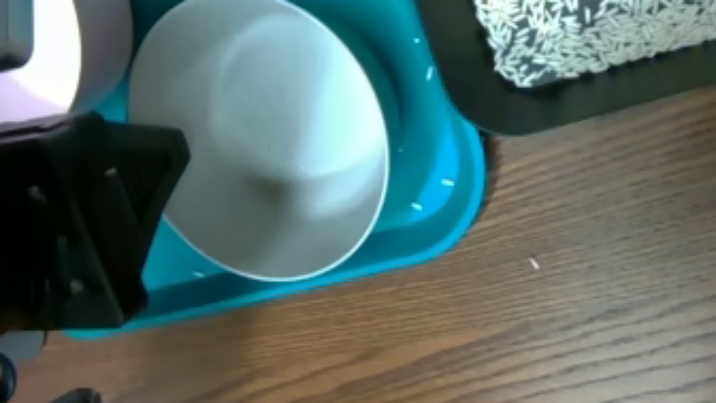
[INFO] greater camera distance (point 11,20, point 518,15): point 518,15
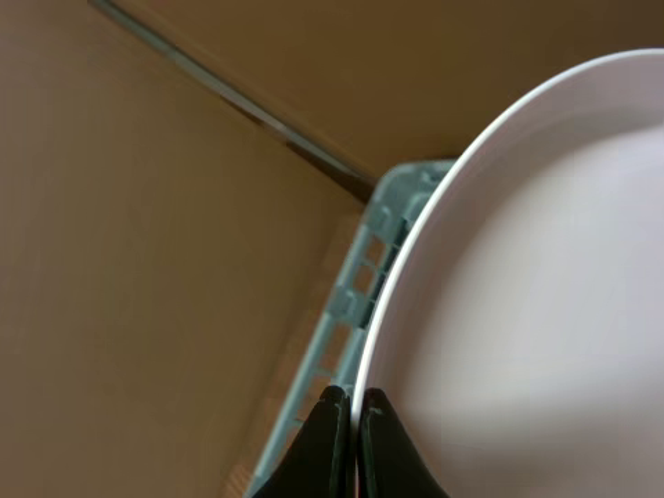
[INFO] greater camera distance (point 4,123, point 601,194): point 4,123
